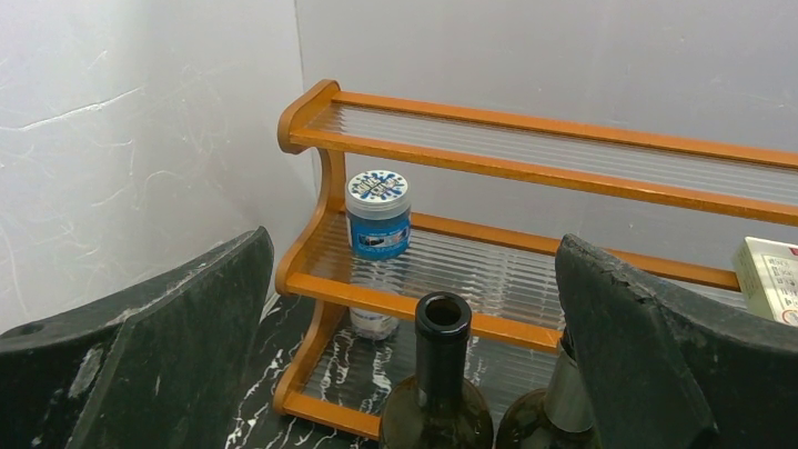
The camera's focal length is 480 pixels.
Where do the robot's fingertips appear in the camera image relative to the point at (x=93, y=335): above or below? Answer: above
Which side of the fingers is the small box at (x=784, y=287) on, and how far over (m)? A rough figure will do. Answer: right 0.31 m
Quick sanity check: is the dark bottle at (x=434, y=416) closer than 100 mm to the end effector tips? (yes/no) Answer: no
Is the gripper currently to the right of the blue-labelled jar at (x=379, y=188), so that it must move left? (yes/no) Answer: yes
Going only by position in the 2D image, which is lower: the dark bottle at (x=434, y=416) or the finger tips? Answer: the dark bottle at (x=434, y=416)
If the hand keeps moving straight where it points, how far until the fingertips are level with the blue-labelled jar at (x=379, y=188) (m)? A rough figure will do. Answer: around 0.21 m
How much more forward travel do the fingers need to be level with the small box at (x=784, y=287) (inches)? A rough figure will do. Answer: around 4 in
